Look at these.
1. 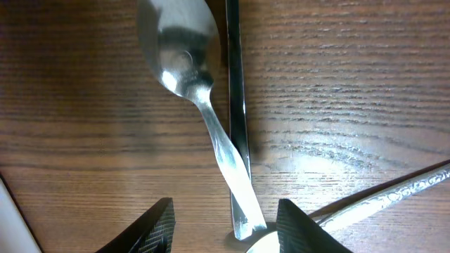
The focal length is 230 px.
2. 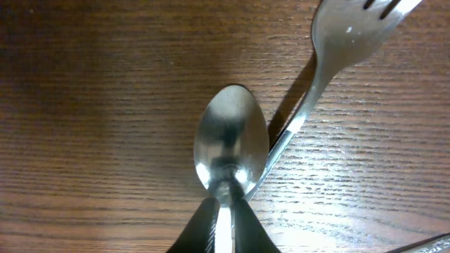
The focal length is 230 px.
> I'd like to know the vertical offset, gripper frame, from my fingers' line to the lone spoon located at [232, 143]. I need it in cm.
up: 2.9 centimetres
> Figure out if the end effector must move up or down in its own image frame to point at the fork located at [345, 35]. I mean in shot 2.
up
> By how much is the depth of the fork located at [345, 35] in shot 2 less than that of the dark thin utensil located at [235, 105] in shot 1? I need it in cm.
2.1 centimetres
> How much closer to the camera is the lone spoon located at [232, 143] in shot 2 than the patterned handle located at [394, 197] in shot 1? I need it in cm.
2.8 centimetres
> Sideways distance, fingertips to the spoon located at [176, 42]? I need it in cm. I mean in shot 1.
left: 1.7 centimetres
